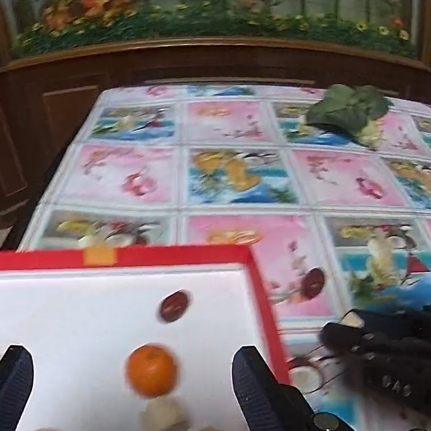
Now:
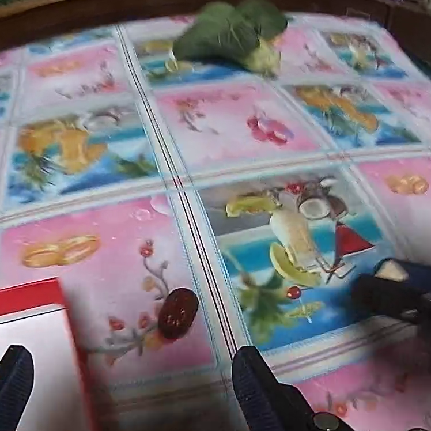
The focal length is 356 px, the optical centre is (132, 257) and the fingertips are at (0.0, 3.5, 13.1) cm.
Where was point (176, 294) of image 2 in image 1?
[313, 272]
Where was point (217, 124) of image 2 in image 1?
[336, 178]
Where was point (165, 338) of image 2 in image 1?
[304, 297]
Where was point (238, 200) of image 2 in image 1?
[348, 228]
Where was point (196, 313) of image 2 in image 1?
[324, 286]
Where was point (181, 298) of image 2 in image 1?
[316, 275]
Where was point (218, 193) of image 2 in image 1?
[336, 221]
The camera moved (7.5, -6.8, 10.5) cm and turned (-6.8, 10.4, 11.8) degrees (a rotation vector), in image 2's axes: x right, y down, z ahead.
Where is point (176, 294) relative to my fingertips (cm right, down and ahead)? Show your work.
Same point in image 1: (313, 272)
Lens distortion: noticeable, but triangulation still works here
Corrected for the turn = (313, 272) rotated by (6.8, -10.4, -11.8) degrees = (234, 202)
Parallax in y = 202 − 294 = -92 px
Pixels from centre = 202 − 257 = -55 px
Depth = (focal length × move down − pixels from centre × move ahead) ÷ parallax = (356 × (-6.8) − (-55) × 10.5) ÷ (-92) = (-2420.8 − (-577.5)) ÷ (-92) = -1843.3 ÷ (-92) = 20.0 cm
Right of the camera = (x − centre x) × depth ÷ focal length = (176 − 132) × 20.0 ÷ 356 = 2.5 cm
Down from the camera = (y − centre y) × depth ÷ focal length = (294 − 257) × 20.0 ÷ 356 = 2.1 cm
From the fingertips = (right, down, depth) − fingertips = (2.5, 2.1, 20.0) − (0.0, 3.5, 13.1) = (2.5, -1.4, 6.9) cm
Between the fingers? no
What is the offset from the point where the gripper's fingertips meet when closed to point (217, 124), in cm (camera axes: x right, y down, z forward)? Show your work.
Same point in image 1: (336, 178)
Lens distortion: too large to triangulate
Depth by eye ≈ 29.8 cm
Right of the camera ≈ 7.6 cm
Down from the camera ≈ -11.9 cm
From the fingertips = (right, down, depth) − fingertips = (7.6, -11.9, 29.8) − (0.0, 3.5, 13.1) = (7.6, -15.4, 16.7) cm
Between the fingers? no
